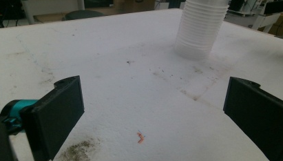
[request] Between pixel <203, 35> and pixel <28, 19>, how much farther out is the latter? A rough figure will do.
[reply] Something like 45 inches.
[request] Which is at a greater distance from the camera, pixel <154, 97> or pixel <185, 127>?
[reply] Looks like pixel <154, 97>.
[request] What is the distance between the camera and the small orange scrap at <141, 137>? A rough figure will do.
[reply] I'd estimate 6 inches.
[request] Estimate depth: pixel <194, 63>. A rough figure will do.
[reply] Maybe 11 inches.
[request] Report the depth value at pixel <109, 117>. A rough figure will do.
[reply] 6 inches or so.
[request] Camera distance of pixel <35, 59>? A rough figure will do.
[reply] Roughly 9 inches.
